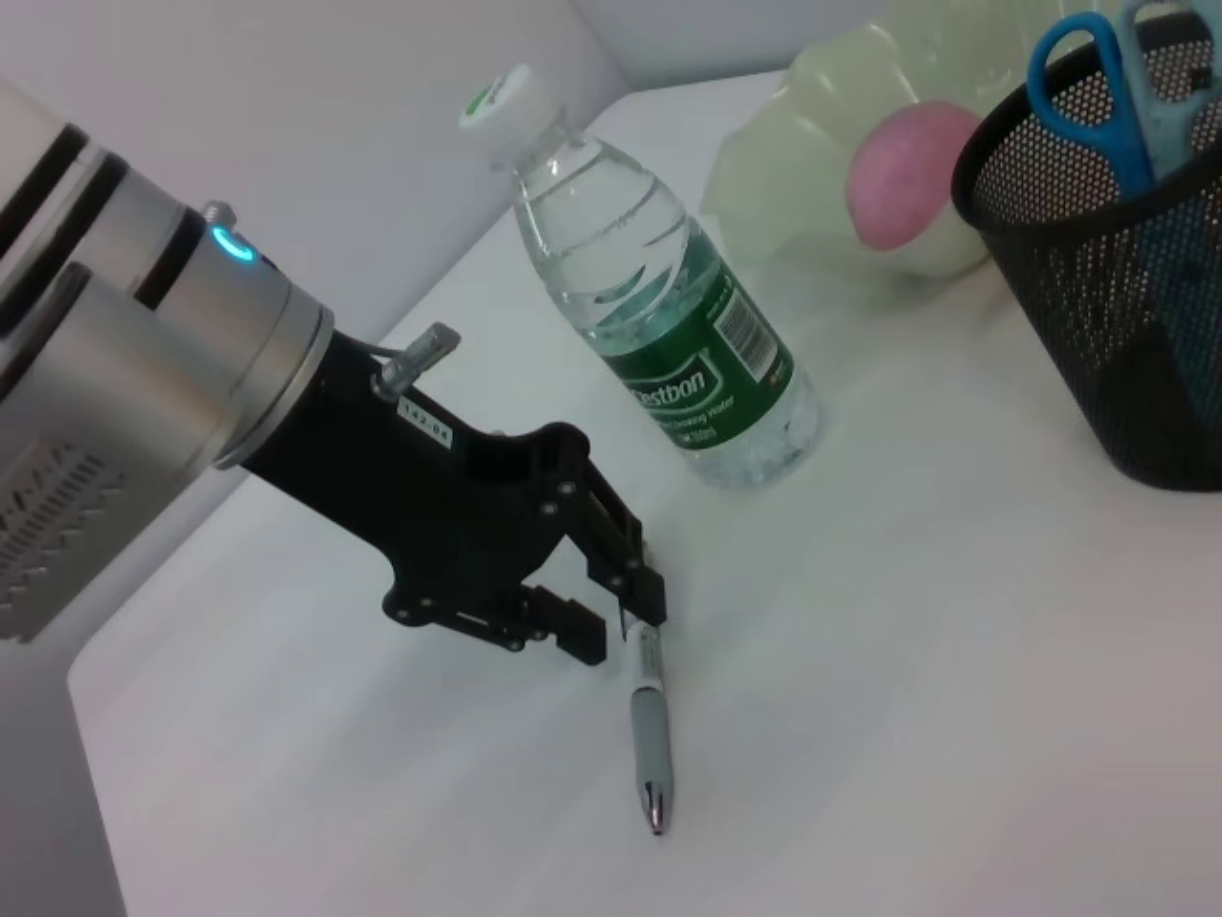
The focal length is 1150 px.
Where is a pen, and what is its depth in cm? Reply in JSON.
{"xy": [650, 734], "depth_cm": 38.9}
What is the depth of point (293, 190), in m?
0.826
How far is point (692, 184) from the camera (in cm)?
71.7
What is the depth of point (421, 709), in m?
0.496
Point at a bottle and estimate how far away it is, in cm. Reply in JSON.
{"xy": [669, 316], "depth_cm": 40.8}
